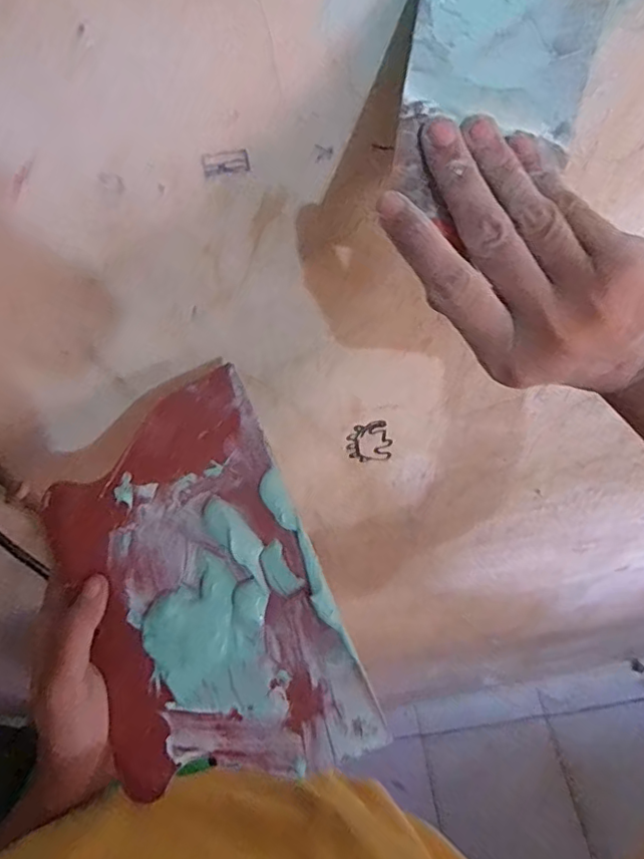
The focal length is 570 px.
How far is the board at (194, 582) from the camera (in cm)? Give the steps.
Edges: (166, 394), (322, 771)
Physical span ≈ 22.2 cm
Span in pixels = √((322 - 166)² + (771 - 394)²) = 408 px
Distance from the camera = focal length · physical span / span in pixels = 570 · 22.2 / 408 = 31.0 cm
